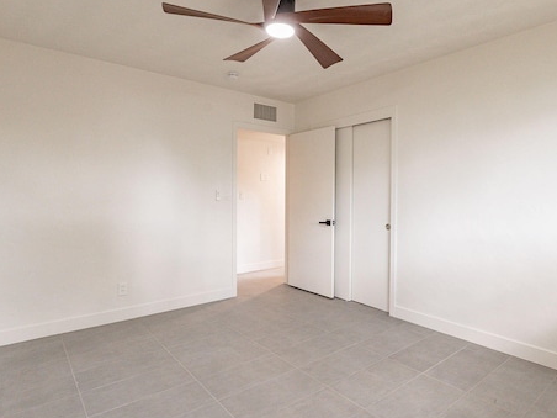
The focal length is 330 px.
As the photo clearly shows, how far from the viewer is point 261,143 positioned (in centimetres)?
586

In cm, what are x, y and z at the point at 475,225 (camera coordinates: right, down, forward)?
(174, 14, 278)

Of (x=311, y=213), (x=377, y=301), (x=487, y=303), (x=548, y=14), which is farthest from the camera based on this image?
(x=311, y=213)

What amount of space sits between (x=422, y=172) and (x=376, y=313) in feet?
5.25

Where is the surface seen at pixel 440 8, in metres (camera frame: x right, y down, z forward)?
(1.13, -1.40, 2.18)

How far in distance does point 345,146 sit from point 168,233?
2.31 meters

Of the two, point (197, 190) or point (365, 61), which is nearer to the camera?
point (365, 61)

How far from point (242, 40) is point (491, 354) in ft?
10.8

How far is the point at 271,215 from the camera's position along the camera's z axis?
6.12 m

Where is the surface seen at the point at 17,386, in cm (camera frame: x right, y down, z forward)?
(-171, 117, 242)

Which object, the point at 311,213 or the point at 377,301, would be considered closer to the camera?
the point at 377,301

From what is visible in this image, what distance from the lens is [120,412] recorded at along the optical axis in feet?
6.87

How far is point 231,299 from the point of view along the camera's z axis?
4.24 meters

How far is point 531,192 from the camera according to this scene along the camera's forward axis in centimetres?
242

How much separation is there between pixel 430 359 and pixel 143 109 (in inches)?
142

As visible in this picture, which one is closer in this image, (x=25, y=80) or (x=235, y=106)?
(x=25, y=80)

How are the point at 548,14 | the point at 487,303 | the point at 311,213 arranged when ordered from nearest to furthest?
the point at 548,14
the point at 487,303
the point at 311,213

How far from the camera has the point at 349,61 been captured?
10.3 feet

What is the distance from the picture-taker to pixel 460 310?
2.90 metres

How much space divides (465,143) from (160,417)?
305 centimetres

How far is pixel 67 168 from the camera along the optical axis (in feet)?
10.8

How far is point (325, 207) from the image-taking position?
4.19 meters

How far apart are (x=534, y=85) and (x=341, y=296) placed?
9.63ft
